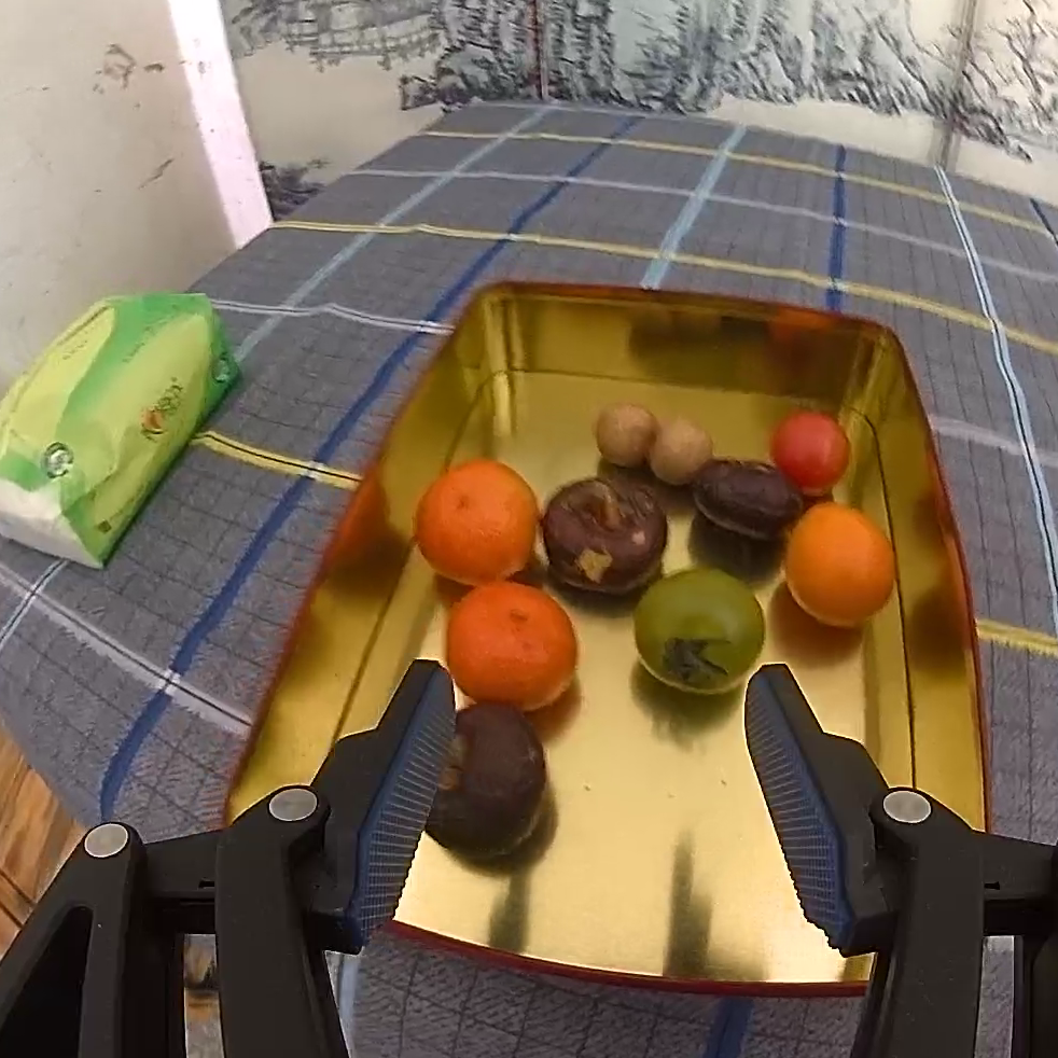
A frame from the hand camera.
Input: If the image is revealed gradually from the bottom up, which of the red tomato at <811, 451> or the dark fruit at <495, 768> appears first?
Output: the dark fruit
Input: Is it false that the red tomato at <811, 451> sits right of the photo's centre?
Output: no
Input: Would pushing the red tomato at <811, 451> to the left, as seen from the camera, move it toward the dark fruit at <495, 768>?
Output: yes
Input: When a scanner sweeps this picture from top to bottom, does it reach the red tomato at <811, 451> earlier than the green fruit at <698, 622>?
Output: yes
Input: After mirroring the image horizontally, which of the two has the smaller x coordinate, the green fruit at <698, 622> or the dark fruit at <495, 768>?
Output: the green fruit
